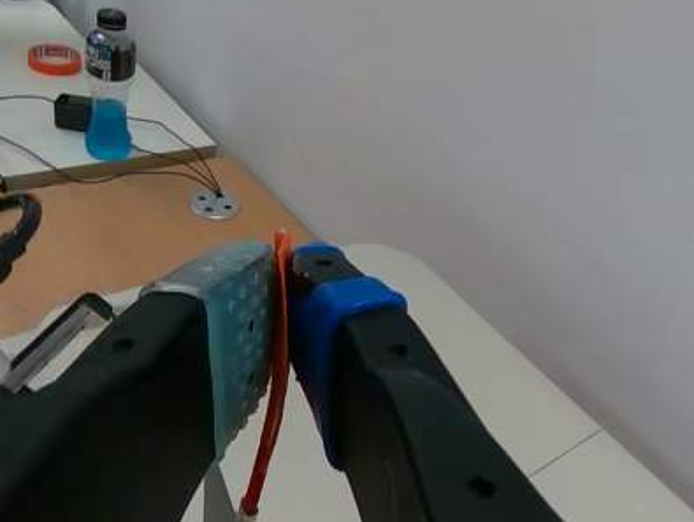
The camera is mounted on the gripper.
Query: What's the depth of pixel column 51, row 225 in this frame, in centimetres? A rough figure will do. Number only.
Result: 92
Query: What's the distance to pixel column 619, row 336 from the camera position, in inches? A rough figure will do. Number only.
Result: 26
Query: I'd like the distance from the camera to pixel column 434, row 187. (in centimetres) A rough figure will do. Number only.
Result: 81
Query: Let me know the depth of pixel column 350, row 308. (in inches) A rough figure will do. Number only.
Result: 4
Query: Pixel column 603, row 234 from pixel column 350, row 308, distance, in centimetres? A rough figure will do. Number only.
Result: 60
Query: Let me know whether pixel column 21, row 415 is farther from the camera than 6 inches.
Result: no
